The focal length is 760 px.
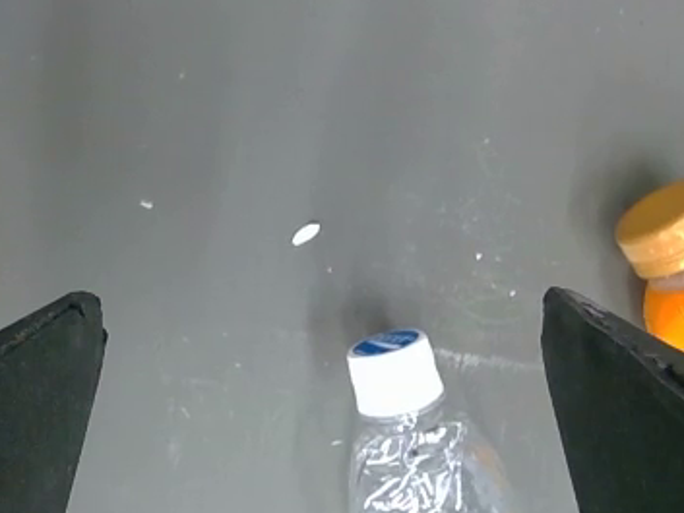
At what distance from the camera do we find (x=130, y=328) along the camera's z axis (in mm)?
284

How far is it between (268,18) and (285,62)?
0.017 metres

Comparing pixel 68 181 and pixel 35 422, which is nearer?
pixel 35 422

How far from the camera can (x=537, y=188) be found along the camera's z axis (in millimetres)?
302

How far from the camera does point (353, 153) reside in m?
0.287

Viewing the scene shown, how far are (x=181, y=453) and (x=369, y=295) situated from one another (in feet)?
0.313

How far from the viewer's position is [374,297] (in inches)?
11.74

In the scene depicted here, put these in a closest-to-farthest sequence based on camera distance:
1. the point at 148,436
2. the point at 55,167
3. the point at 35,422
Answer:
the point at 35,422 → the point at 55,167 → the point at 148,436

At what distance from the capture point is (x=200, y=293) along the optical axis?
286 mm

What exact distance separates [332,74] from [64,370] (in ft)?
0.593

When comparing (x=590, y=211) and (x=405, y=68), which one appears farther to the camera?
(x=590, y=211)

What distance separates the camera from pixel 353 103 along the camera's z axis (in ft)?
0.932

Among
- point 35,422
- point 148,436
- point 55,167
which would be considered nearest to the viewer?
point 35,422

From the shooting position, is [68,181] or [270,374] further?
[270,374]

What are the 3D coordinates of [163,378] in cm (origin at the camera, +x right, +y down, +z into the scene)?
(-6.8, 4.6, 28.9)

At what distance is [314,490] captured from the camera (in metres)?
0.307

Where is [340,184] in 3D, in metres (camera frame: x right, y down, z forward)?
(-0.001, -0.027, 0.288)

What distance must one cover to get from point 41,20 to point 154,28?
1.55 inches

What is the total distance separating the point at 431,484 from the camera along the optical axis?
0.900ft

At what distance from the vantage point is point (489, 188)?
299 mm

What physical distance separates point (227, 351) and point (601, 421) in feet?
0.634

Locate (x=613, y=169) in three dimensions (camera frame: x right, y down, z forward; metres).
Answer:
(0.109, -0.035, 0.306)

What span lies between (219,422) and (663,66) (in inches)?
8.88
